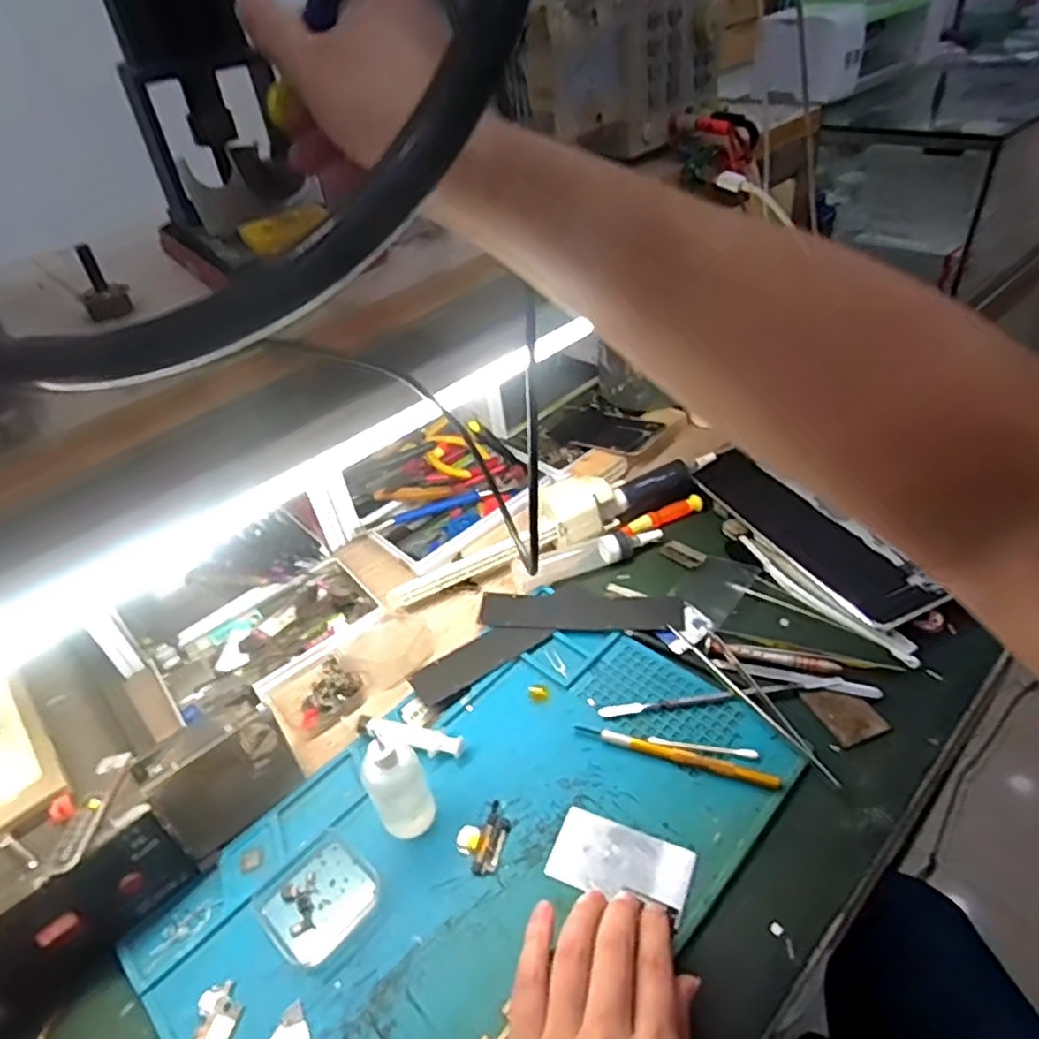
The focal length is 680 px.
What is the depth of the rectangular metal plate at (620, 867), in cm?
40.7
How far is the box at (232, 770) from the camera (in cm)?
43.8
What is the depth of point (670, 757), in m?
0.455
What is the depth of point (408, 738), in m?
0.480
